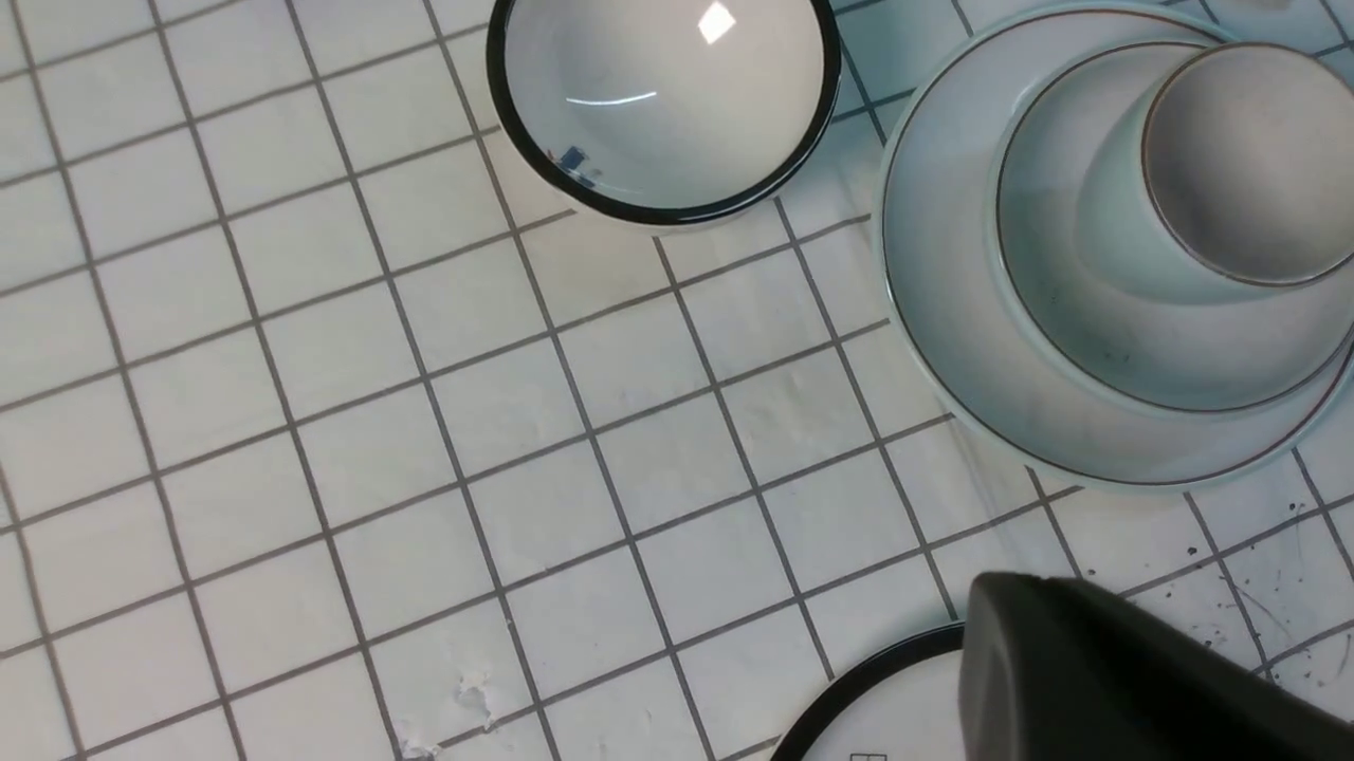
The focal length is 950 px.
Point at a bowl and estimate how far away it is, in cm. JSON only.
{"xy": [664, 98], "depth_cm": 33.4}
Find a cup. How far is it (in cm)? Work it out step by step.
Pixel: (1214, 202)
Edge pixels: (1214, 48), (1214, 302)
Size in the image = 302 − 48 = 254 px
Physical size ≈ 7.2 cm
Distance = focal length × physical size / size in the image = 950 × 7.2 / 254 = 26.9 cm
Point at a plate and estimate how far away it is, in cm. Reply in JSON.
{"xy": [1079, 437], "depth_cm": 33.0}
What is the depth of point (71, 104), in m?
0.345
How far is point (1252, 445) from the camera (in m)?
0.329
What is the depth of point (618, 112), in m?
0.331
